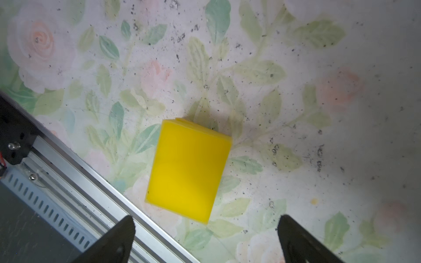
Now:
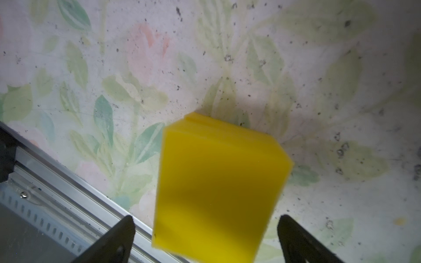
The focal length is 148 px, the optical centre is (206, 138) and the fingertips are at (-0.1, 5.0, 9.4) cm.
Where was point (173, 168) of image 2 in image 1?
[166, 146]
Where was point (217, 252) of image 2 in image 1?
[187, 203]
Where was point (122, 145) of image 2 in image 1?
[127, 138]
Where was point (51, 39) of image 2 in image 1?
[88, 61]
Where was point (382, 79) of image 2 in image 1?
[292, 107]
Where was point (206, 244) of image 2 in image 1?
[180, 197]
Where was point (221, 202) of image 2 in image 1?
[192, 167]
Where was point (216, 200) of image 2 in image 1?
[189, 165]
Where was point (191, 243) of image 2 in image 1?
[170, 196]
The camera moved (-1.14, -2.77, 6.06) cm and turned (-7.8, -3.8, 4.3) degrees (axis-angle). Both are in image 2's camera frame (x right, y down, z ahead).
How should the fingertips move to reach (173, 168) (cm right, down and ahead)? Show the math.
Match in image 1: (166, 146)
Lens distortion: small
Without the rotation = (166, 146) rotated by (7.8, 3.8, -4.3) degrees = (176, 128)
Parallax in y = 128 - 168 = -40 px
Pixels from centre = 128 - 138 = -10 px
Depth = (focal length · move down - pixels from centre · move ahead) / parallax = (148 · (-2.77) - (-10) · 6.06) / (-40) = (-409.96 - (-60.6)) / (-40) = -349.36 / (-40) = 8.7 cm
Right of the camera ≈ -1.9 cm
Down from the camera ≈ 1.6 cm
Offset = (right, down, depth) - fingertips = (-1.9, 1.6, 8.7) - (-0.1, 5.0, 9.4) = (-1.8, -3.4, -0.7) cm
Would the fingertips close on that exact spot? no
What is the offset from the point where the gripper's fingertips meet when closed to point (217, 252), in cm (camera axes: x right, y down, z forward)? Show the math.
Match in image 1: (187, 203)
Lens distortion: small
Without the rotation = (187, 203) rotated by (7.8, 3.8, -4.3) degrees = (202, 181)
Parallax in y = 181 - 252 = -71 px
Pixels from centre = 181 - 138 = 43 px
Depth = (focal length · move down - pixels from centre · move ahead) / parallax = (148 · (-2.77) - 43 · 6.06) / (-71) = (-409.96 - 260.58) / (-71) = -670.54 / (-71) = 9.4 cm
Right of the camera ≈ 0.7 cm
Down from the camera ≈ 6.8 cm
Offset = (right, down, depth) - fingertips = (0.7, 6.8, 9.4) - (-0.1, 5.0, 9.4) = (0.8, 1.8, 0.0) cm
Would the fingertips close on that exact spot? maybe
